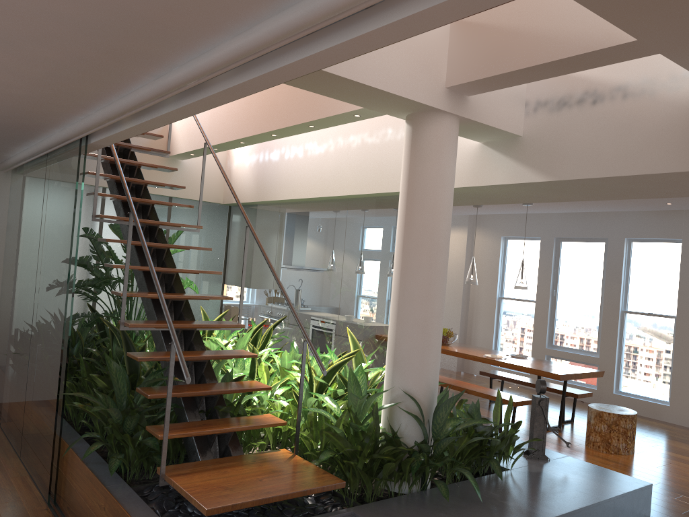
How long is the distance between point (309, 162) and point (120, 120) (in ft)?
8.89

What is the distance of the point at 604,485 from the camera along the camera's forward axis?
3.82m

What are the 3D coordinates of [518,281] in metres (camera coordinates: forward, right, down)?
(6.77, 1.97, 0.26)

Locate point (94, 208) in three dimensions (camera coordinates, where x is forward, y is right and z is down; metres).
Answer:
(4.22, -1.77, -0.35)

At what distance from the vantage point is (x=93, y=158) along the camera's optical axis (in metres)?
4.79

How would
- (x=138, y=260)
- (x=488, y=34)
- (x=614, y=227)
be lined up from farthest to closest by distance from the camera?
(x=614, y=227)
(x=138, y=260)
(x=488, y=34)

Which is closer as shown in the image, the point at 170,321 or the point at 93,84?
the point at 93,84

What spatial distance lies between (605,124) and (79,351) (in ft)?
14.3

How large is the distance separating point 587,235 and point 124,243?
22.1ft

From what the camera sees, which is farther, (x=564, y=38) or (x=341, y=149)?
(x=341, y=149)

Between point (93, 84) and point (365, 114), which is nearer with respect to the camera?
point (93, 84)

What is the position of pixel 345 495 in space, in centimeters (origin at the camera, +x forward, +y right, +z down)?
(335, 1, 133)

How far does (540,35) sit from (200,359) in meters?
2.60

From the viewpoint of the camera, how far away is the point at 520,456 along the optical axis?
157 inches

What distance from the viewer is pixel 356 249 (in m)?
5.42

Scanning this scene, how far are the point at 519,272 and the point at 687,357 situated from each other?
102 inches

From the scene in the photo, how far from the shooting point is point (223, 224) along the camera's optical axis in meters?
7.41

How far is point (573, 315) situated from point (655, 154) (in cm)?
595

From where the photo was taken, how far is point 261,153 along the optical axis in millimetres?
6633

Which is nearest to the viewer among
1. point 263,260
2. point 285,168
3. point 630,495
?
point 630,495

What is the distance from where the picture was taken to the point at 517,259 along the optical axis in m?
9.66

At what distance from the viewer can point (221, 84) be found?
234 centimetres

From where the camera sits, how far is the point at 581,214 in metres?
8.70
